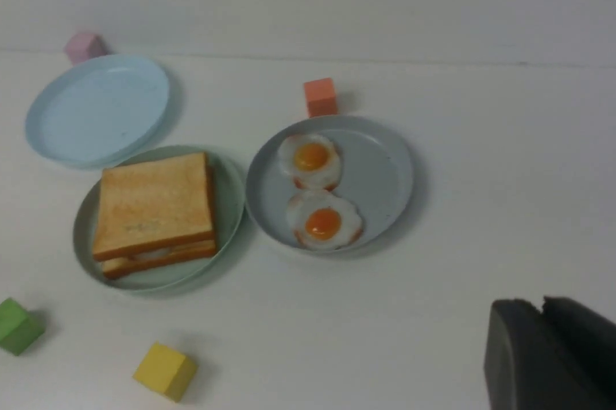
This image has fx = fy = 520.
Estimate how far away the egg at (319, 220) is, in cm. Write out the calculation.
Physical size ≈ 8.2 cm
Opposite edges: (286, 220), (361, 220)
Size in the image = 361 - 286 = 75 px
Depth = focal length * physical size / size in the image = 520 * 8.2 / 75 = 56.9 cm
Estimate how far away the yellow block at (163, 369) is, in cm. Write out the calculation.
Physical size ≈ 4.6 cm
Opposite edges: (144, 359), (188, 384)
Size in the image = sqrt((188 - 144)^2 + (384 - 359)^2) = 51 px
Depth = focal length * physical size / size in the image = 520 * 4.6 / 51 = 46.9 cm
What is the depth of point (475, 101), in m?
0.64
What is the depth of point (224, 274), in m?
0.54
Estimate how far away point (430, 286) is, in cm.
51.4
